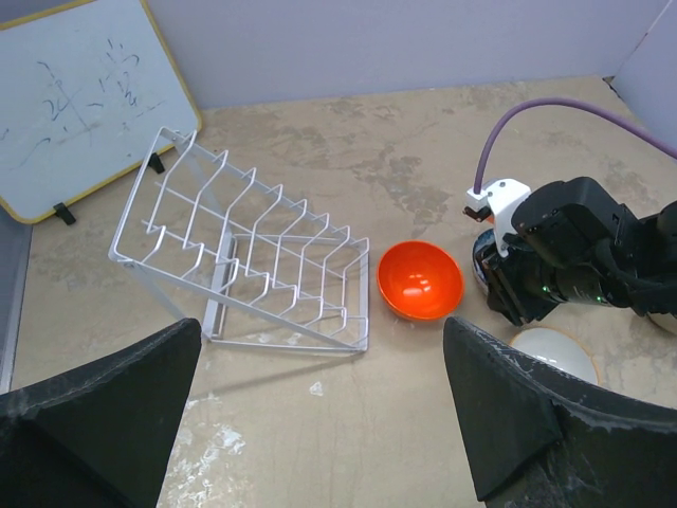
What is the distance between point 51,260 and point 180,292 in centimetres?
18.2

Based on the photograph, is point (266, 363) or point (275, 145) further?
point (275, 145)

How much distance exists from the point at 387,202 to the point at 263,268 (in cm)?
22.4

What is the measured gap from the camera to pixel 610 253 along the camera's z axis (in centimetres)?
31.8

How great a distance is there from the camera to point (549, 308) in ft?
1.470

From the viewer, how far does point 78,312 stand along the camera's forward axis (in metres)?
0.514

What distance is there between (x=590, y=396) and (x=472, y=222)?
600mm

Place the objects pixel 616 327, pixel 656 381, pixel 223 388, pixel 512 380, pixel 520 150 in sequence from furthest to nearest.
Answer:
pixel 520 150, pixel 616 327, pixel 656 381, pixel 223 388, pixel 512 380

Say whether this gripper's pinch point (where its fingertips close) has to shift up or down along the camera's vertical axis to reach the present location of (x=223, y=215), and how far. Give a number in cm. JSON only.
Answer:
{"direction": "up", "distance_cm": 8.7}

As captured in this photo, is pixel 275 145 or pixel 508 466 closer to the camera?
pixel 508 466

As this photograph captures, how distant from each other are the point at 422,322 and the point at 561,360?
0.597 feet

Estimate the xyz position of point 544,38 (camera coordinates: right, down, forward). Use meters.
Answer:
(0.392, -0.428, 0.795)

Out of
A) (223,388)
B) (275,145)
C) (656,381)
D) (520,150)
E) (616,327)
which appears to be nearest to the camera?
(223,388)

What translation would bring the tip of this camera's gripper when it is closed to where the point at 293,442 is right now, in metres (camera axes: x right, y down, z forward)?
(-0.049, 0.184, 0.313)

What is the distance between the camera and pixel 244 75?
0.703m

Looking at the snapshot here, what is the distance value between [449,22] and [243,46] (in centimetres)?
35.9

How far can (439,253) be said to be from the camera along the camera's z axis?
0.549 metres

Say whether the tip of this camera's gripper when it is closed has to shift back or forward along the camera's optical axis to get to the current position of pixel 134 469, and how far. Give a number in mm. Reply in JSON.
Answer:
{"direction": "back", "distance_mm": 46}

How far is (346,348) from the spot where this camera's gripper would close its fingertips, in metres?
0.381

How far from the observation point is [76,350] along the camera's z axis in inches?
19.27

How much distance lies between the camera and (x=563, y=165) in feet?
2.429

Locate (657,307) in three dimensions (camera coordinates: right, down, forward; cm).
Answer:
(23.8, 3.8, 30.8)

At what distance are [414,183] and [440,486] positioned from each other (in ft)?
1.445

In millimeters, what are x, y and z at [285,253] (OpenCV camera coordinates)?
(-84, -6, 589)

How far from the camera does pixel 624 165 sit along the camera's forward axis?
75.7cm

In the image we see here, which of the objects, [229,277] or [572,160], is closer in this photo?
[229,277]

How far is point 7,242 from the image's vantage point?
54.3cm
